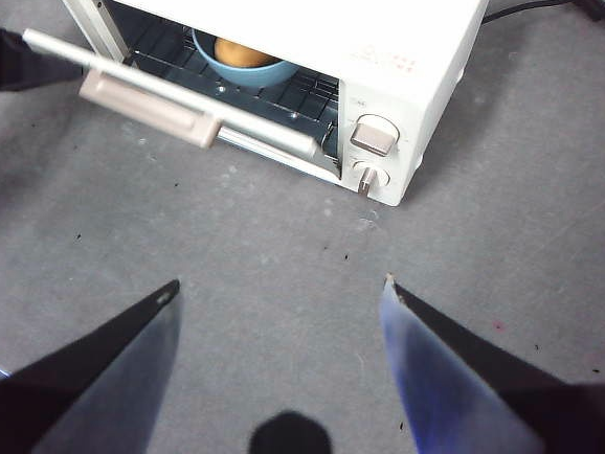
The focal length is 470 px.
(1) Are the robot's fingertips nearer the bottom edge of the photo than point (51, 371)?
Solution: no
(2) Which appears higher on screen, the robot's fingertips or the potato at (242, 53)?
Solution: the potato at (242, 53)
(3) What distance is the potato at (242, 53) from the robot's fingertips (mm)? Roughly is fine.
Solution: 311 mm
